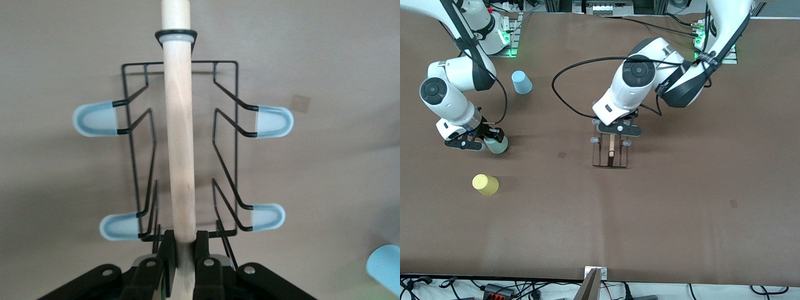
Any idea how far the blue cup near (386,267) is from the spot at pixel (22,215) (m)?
0.590 m
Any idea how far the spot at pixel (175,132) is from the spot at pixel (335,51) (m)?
0.327 m
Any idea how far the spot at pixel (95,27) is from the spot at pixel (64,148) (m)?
0.163 m
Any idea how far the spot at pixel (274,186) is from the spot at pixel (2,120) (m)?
0.394 m
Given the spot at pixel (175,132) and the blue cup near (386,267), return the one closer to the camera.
the spot at pixel (175,132)
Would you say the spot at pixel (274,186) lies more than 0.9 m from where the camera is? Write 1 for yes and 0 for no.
0
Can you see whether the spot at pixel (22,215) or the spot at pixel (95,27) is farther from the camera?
the spot at pixel (22,215)
